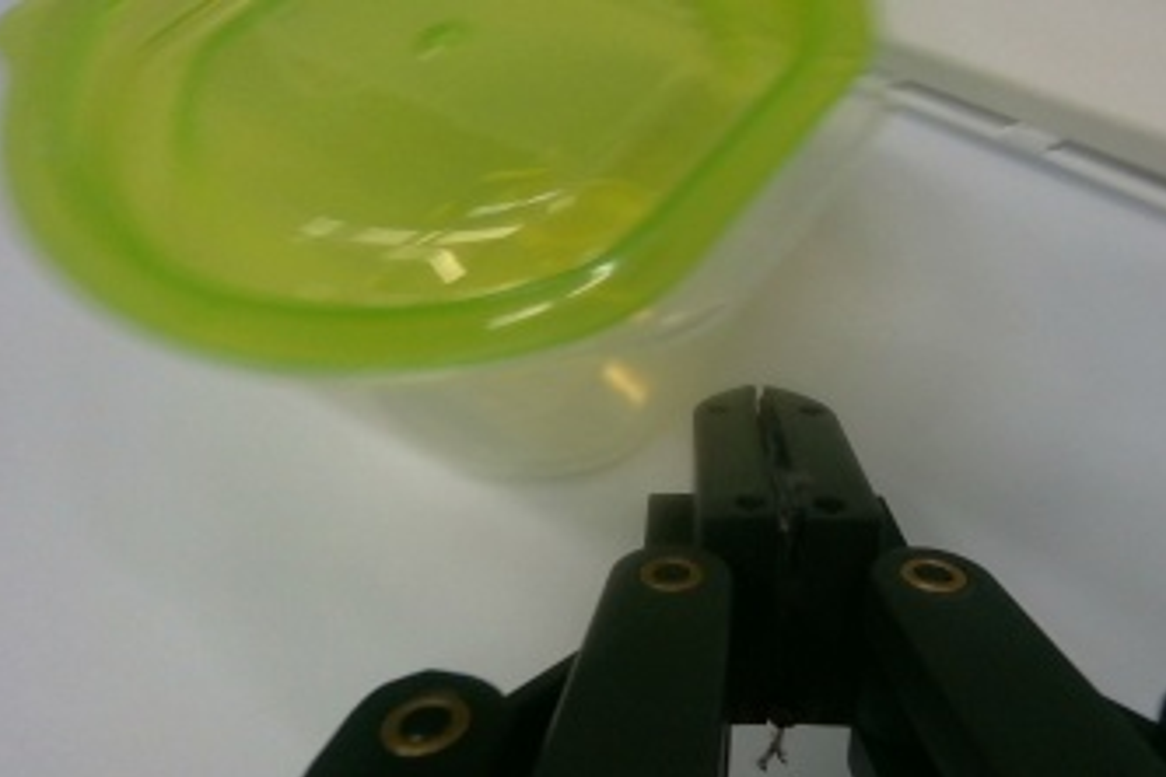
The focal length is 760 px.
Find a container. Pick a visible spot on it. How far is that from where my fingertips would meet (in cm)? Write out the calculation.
Where the fingertips would meet: pixel (741, 463), depth ≈ 11.2 cm
Container: pixel (449, 204), depth ≈ 16.2 cm
Forward = object depth - fingertip depth = 16.2 - 11.2 = 5.0 cm
Right of the fingertips ≈ -5.8 cm
Down from the fingertips ≈ -5.2 cm
Distance = √(forward² + right² + down²) = √(5.0² + (-5.8)² + (-5.2)²) = 9.3 cm
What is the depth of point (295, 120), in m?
0.18
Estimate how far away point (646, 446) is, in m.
0.13
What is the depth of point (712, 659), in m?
0.06
